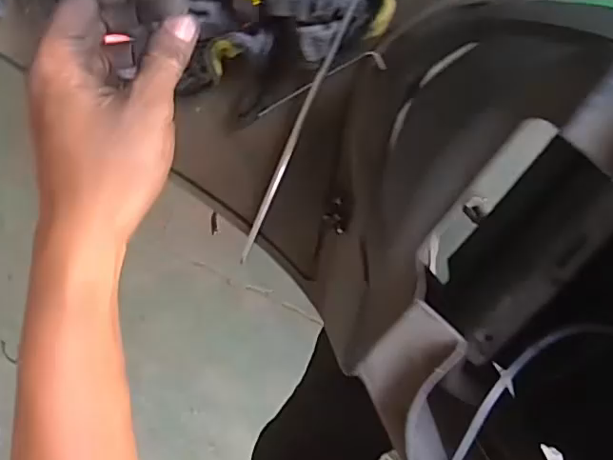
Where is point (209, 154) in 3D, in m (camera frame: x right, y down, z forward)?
(-0.085, -0.069, 0.526)

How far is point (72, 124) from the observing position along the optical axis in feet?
0.789

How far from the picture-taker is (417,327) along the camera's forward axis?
9.89 inches

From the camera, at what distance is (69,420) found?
0.245 meters

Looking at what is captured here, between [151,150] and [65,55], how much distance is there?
0.202 ft

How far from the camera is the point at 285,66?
0.474 meters

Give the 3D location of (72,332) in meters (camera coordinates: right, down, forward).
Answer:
(-0.105, 0.043, 0.248)

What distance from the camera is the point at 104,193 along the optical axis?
9.67 inches

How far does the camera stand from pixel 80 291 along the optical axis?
0.247 m

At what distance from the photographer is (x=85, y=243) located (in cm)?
24.6

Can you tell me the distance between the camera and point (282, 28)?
462 mm

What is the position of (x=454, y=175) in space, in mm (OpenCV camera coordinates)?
(68, -27, 267)

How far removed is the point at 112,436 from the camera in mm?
262
